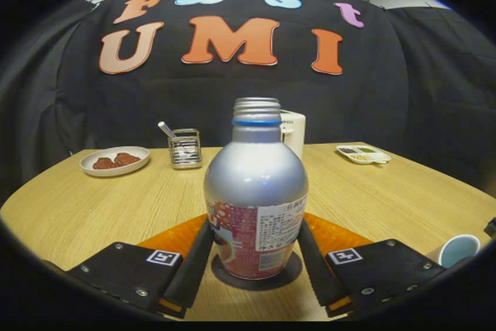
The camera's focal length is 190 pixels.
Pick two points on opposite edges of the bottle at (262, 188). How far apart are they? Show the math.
Physical size ≈ 5.9 cm
Opposite edges: (204, 188), (308, 188)
Size in the image = 308 - 204 = 104 px
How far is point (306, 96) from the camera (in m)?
0.61
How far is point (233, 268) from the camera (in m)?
0.12
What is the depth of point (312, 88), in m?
0.60
